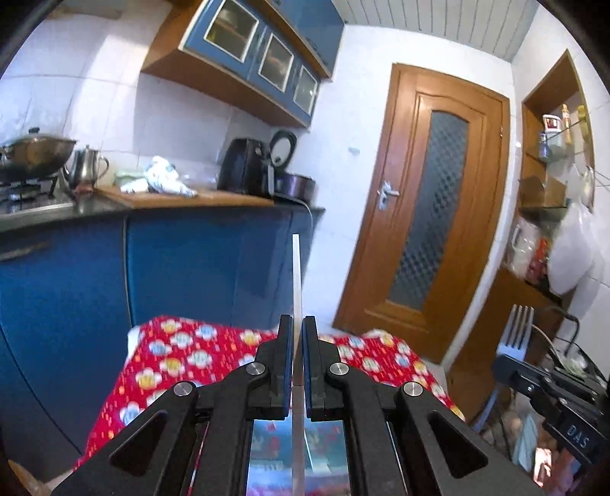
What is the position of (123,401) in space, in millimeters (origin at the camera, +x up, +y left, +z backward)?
(-184, 232, -203)

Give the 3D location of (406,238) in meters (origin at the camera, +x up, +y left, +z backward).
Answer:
(0.138, -0.643, -1.321)

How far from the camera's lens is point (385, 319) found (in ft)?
4.775

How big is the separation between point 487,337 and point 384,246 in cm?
85.9

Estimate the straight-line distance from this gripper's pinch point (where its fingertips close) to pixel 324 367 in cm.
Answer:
4.7

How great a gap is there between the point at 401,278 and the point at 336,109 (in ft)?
3.930

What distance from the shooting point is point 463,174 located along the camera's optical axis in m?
1.095

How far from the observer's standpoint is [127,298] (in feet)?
1.573

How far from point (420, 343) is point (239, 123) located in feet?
6.057

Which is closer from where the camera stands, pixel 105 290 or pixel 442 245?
pixel 105 290

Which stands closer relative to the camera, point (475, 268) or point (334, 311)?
point (475, 268)

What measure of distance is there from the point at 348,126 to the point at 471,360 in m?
1.648

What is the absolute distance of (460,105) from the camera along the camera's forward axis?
981 mm

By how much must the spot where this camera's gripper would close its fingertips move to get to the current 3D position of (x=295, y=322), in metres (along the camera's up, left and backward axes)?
(0.002, 0.002, 0.007)

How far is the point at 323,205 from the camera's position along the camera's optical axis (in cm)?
151.5

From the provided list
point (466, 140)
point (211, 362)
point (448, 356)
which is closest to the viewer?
point (211, 362)

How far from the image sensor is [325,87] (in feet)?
4.340

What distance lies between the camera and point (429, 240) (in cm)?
127.1

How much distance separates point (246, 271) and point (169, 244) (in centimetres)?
43.2

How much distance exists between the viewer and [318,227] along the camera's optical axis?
155.9 centimetres

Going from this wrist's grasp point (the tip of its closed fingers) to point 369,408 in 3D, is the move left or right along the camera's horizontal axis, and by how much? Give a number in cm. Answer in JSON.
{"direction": "right", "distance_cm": 2.1}

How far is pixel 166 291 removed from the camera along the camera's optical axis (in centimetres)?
59.8

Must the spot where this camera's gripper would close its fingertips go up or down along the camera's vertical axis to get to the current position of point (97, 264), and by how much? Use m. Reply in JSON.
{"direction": "up", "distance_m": 0.028}

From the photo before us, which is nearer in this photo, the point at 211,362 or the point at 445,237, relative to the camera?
the point at 211,362

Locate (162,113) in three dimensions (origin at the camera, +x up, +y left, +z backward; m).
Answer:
(0.672, 0.625, -0.775)

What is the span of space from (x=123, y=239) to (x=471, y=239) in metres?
1.617

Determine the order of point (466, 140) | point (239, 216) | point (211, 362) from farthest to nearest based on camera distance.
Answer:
point (466, 140) > point (239, 216) > point (211, 362)
